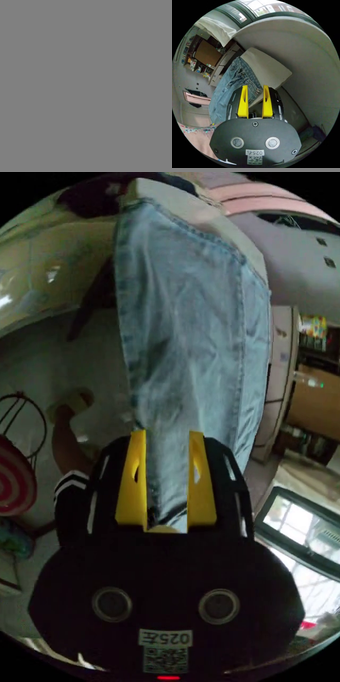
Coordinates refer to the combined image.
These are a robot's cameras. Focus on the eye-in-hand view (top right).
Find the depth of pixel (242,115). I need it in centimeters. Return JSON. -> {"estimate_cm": 5.8}
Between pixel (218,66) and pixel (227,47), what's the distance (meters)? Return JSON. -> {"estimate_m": 0.460}
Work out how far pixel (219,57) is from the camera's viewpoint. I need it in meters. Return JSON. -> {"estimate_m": 0.829}
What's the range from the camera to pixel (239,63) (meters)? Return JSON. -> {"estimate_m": 0.364}
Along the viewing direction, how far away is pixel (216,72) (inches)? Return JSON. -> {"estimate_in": 34.9}
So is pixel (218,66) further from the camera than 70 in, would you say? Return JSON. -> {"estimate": false}
